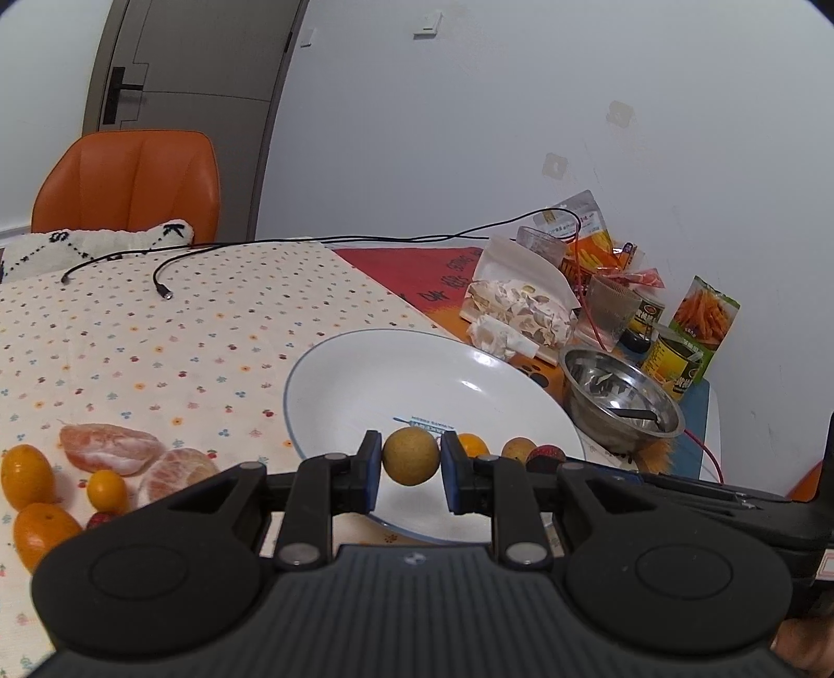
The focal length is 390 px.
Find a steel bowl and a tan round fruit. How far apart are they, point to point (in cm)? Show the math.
Steel bowl: pixel (600, 385), depth ~ 37.5 cm
Tan round fruit: pixel (409, 450), depth ~ 14.0 cm
Difference across the image ~ 19.8 cm
Depth difference = 37.5 - 14.0 = 23.5 cm
Straight-line distance = sqrt(difference across the image**2 + depth difference**2) = sqrt(19.8**2 + 23.5**2) = 30.7 cm
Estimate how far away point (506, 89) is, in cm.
78.7
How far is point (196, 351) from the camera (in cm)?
28.7
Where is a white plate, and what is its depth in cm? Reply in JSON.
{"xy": [380, 379], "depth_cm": 30.2}
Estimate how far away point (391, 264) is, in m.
0.607
